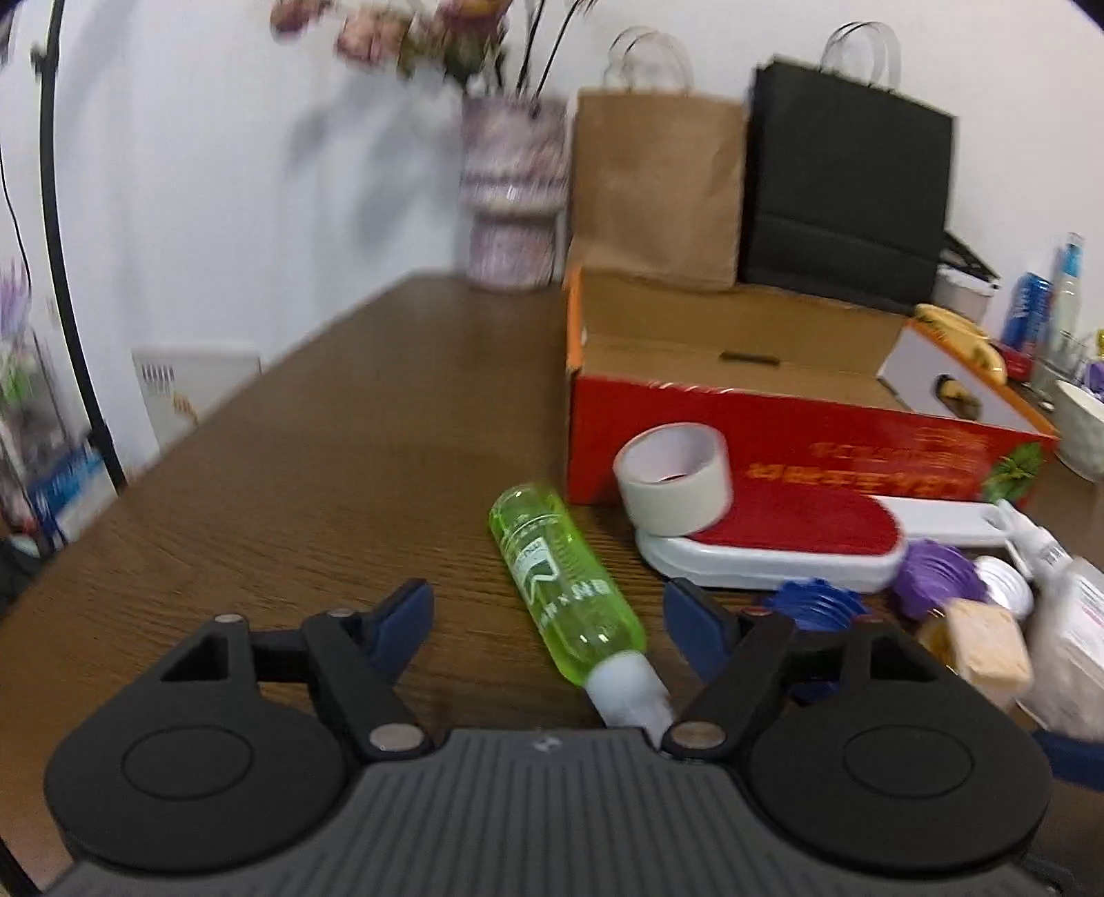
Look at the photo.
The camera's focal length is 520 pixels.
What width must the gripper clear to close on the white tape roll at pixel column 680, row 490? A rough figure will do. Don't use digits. forty-four millimetres
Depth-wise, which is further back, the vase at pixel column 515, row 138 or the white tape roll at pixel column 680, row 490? the vase
